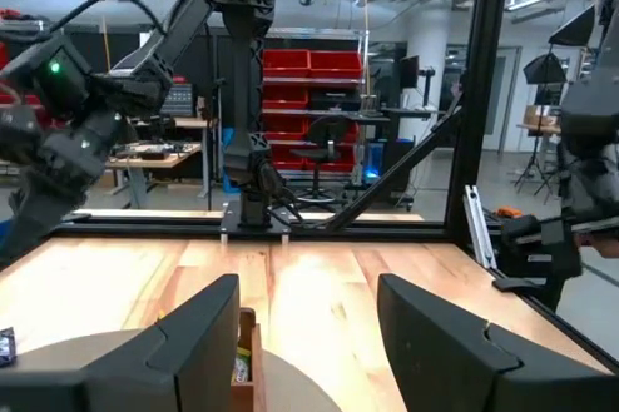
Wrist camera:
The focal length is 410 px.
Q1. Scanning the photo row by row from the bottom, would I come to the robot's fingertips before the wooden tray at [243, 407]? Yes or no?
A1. No.

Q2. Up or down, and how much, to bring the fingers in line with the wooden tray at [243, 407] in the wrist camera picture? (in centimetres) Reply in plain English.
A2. Around 16.6 cm down, I think.

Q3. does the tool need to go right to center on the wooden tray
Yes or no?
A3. no

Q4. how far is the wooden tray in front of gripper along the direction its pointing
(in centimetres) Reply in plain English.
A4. Something like 13.0 cm.

